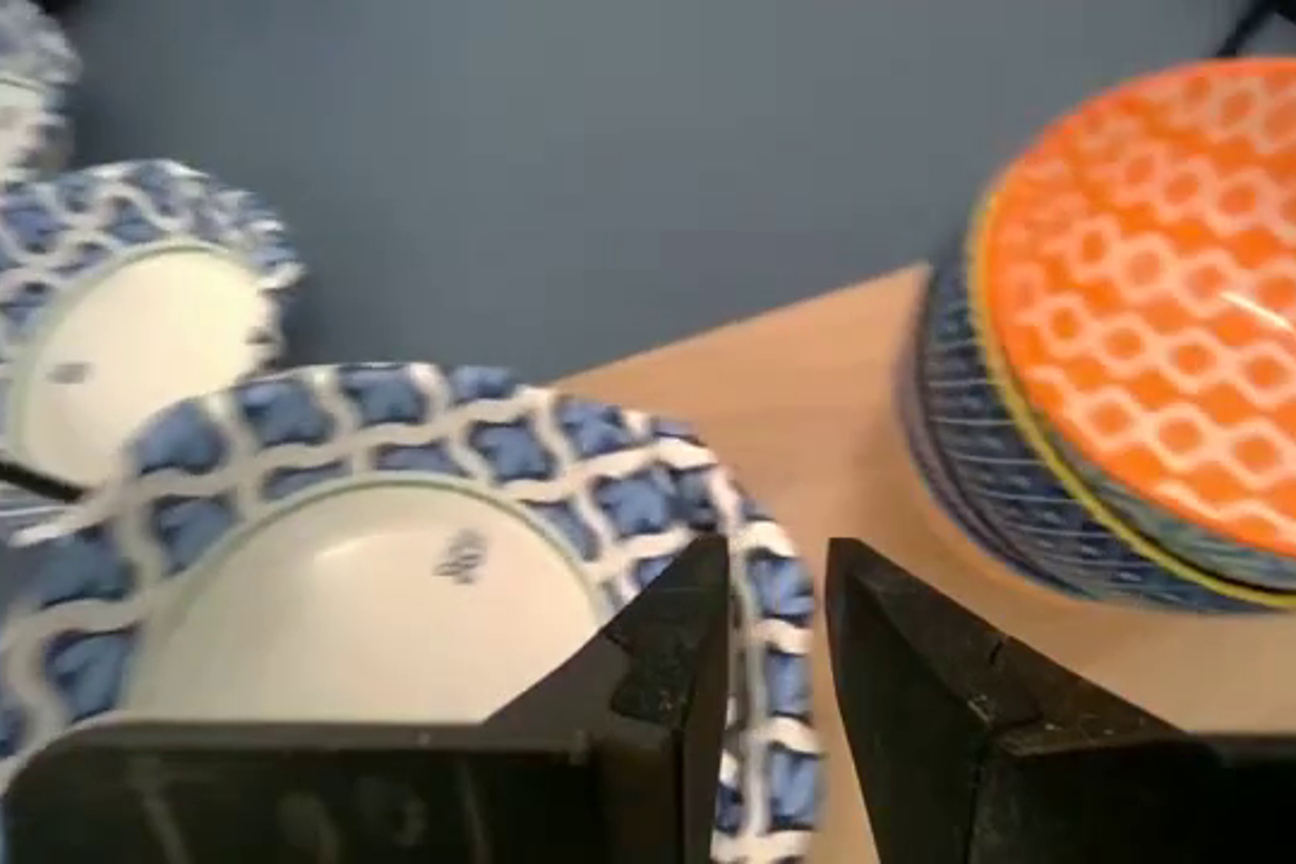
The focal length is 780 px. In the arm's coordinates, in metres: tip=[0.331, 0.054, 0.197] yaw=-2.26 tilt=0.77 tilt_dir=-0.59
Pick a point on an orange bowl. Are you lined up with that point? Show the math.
Orange bowl: at (1215, 325)
Spot straight below the gripper: (789, 668)
Offset right in the picture: about 0.112 m
Offset up in the picture: about 0.078 m
Picture right, in the arm's axes = (cos(yaw), sin(yaw)) = (cos(-2.26), sin(-2.26)) = (-0.636, -0.772)
Picture up, in the arm's axes = (-sin(yaw), cos(yaw)) = (0.772, -0.636)
Move = offset right * picture right + offset up * picture up = 0.112 * (-0.636, -0.772) + 0.078 * (0.772, -0.636) = (-0.011, -0.136) m
Target = tip + move = (0.331, 0.054) + (-0.011, -0.136) = (0.320, -0.082) m
Length of the move = sqrt((-0.011)^2 + (-0.136)^2) = 0.136 m
Lined up (within 0.02 m)? 0.136 >= 0.02, so no
